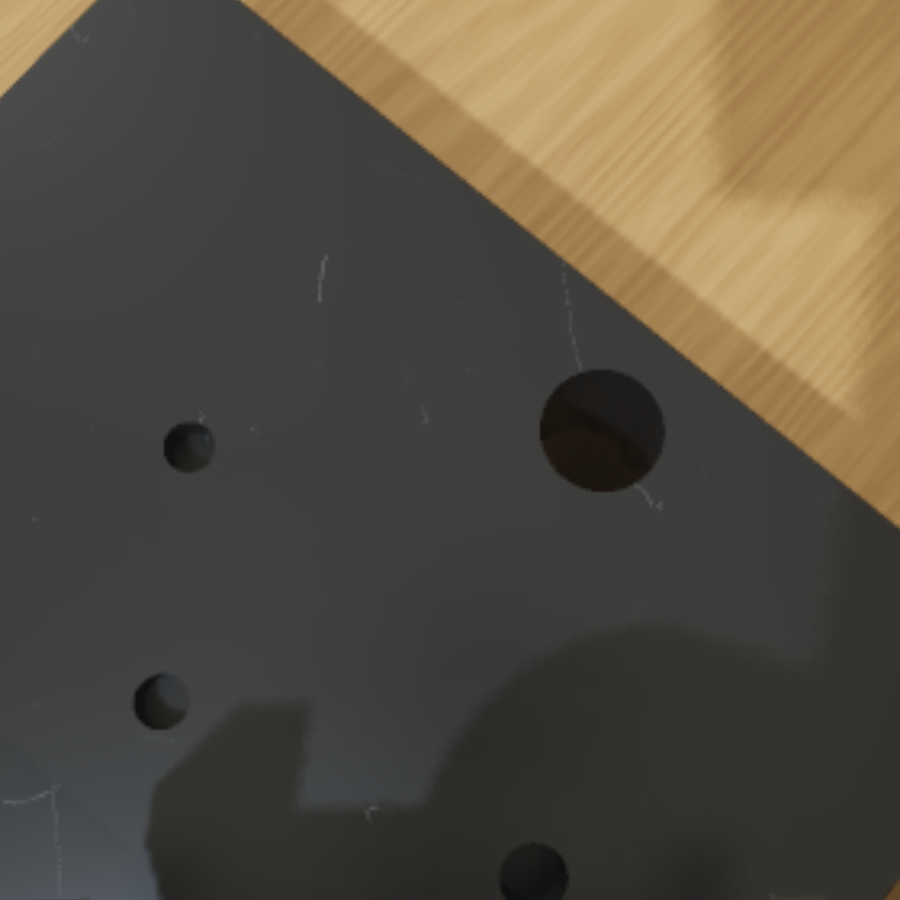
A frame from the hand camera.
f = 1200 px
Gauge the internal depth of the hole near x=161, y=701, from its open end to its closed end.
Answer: about 0.6 cm
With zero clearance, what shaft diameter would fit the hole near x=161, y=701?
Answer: about 0.8 cm
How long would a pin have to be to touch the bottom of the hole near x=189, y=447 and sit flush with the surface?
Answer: about 0.7 cm
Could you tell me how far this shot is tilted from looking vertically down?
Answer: about 12°
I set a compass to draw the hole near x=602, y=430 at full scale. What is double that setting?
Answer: about 1.9 cm
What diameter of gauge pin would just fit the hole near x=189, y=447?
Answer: about 0.8 cm
